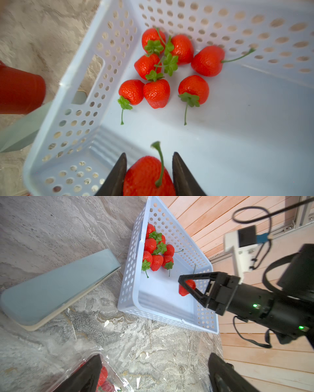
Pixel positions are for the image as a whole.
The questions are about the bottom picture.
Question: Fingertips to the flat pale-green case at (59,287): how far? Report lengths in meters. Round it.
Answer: Looks like 0.12 m.

